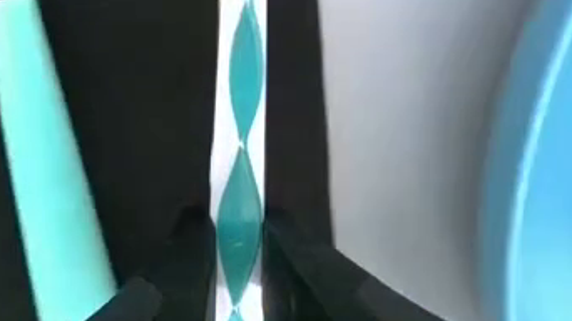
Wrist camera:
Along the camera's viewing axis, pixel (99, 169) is 11.7 centimetres out.
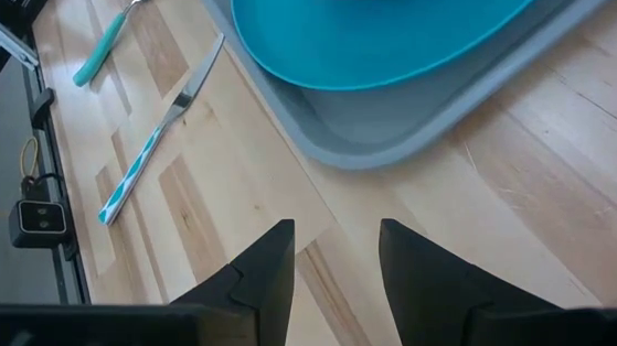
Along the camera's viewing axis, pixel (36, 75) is 56.0 centimetres out.
